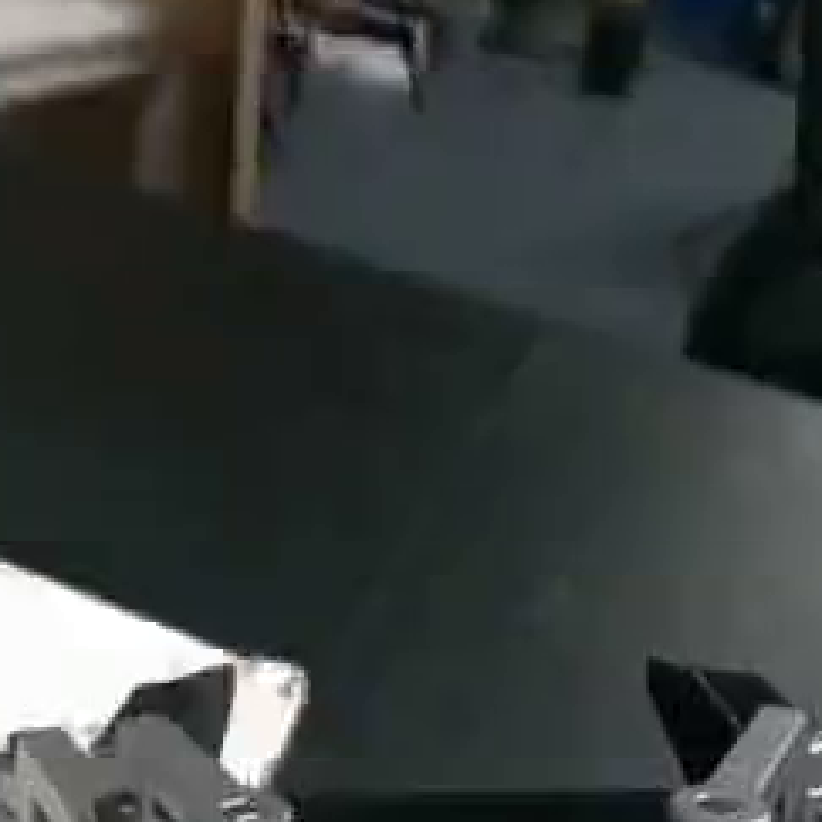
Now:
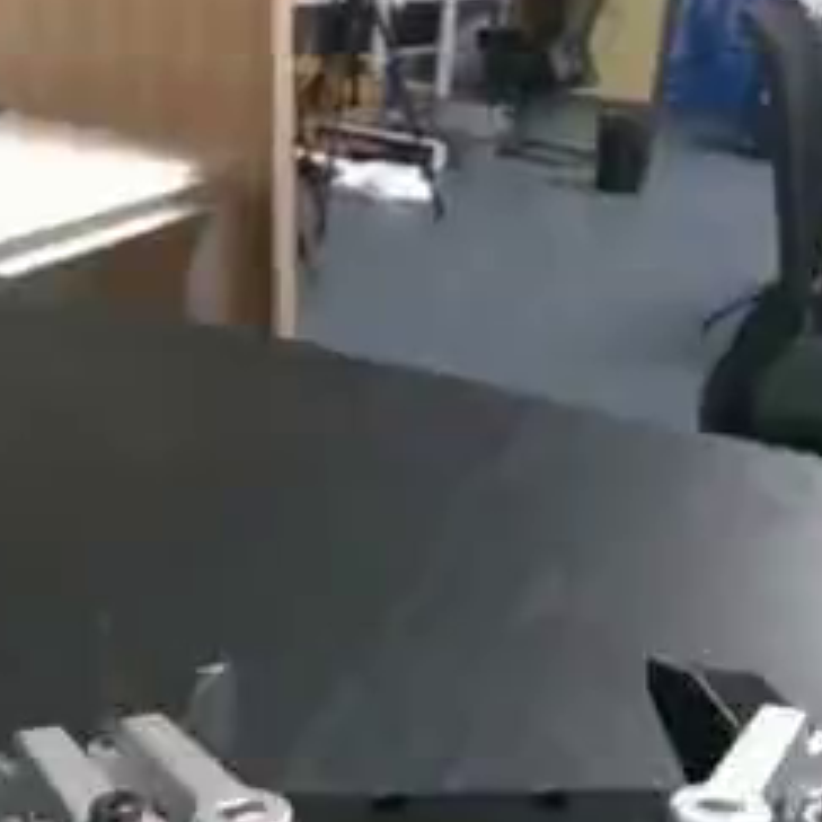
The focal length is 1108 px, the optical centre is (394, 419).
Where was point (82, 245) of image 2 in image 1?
[14, 90]
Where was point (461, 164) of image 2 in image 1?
[444, 50]
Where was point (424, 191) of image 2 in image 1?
[403, 76]
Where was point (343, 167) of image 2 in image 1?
[319, 42]
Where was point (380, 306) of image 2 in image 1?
[348, 193]
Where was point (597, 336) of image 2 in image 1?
[570, 244]
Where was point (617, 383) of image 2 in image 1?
[588, 295]
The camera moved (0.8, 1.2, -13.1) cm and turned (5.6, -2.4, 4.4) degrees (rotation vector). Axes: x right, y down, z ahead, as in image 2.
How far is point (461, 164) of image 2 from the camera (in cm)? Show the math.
Match in image 1: (444, 50)
Lens distortion: small
Corrected for the turn = (444, 50) rotated by (-5.6, 2.4, -4.4) degrees = (465, 162)
Shift in x = 465 − 461 = 4 px, too small to triangulate
Depth ≈ 563.3 cm
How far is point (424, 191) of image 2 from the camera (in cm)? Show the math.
Match in image 1: (403, 76)
Lens distortion: small
Corrected for the turn = (403, 76) rotated by (-5.6, 2.4, -4.4) degrees = (427, 190)
Shift in x = 427 − 424 = 3 px, too small to triangulate
Depth ≈ 477.3 cm
